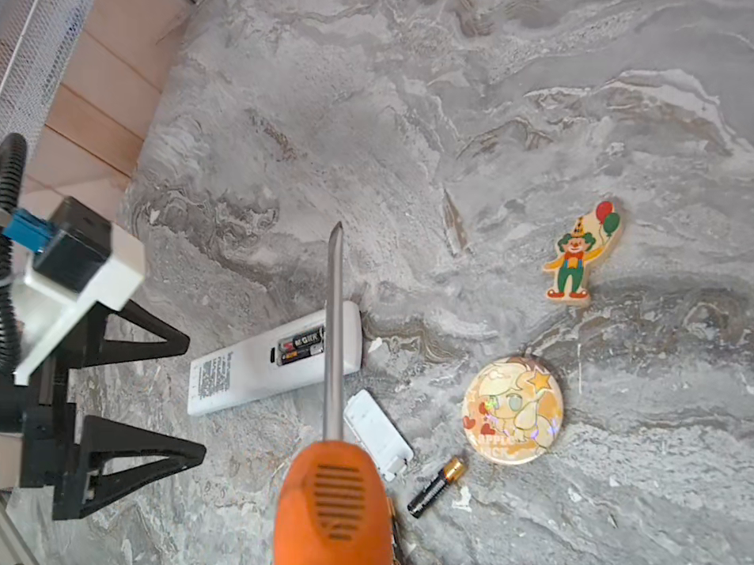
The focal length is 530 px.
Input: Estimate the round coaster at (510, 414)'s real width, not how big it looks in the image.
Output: about 55 mm
